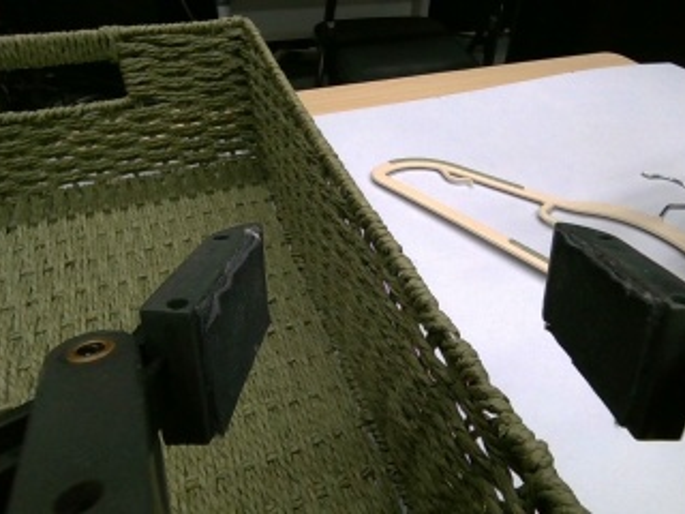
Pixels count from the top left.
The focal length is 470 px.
If I'm looking through this camera, how far away is the spot at pixel (412, 450) in meters? Digits only.
0.188
When you look at this picture and think about how far things are from the camera, which would you say is nearer, the spot at pixel (444, 427) or the spot at pixel (22, 24)?
spot at pixel (444, 427)
Could you check which is nearer to the camera, the spot at pixel (403, 118) or the spot at pixel (335, 270)?
spot at pixel (335, 270)
quick q: the spot at pixel (277, 388) farther from cam than the spot at pixel (332, 114)? (yes/no)
no
Taking depth into account, what's the distance between the spot at pixel (335, 270) and the spot at pixel (412, 450) in meters? Digits only.
0.094
